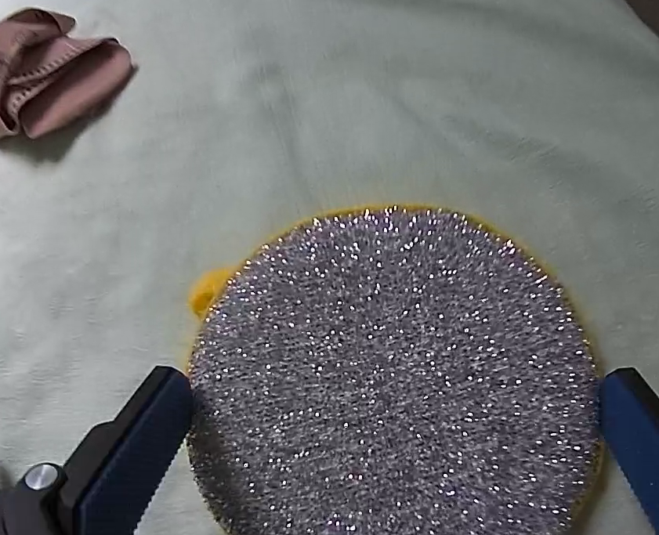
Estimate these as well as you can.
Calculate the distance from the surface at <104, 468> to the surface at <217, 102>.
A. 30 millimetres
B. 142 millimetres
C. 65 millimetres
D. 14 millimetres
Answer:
B.
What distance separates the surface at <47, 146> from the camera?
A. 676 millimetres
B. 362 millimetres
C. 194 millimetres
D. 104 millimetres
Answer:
C.
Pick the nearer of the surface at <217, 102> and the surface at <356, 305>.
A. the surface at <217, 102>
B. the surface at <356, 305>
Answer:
B.
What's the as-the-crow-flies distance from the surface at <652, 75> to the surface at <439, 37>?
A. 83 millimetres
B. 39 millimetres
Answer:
A.
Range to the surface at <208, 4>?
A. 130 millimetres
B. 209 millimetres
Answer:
B.
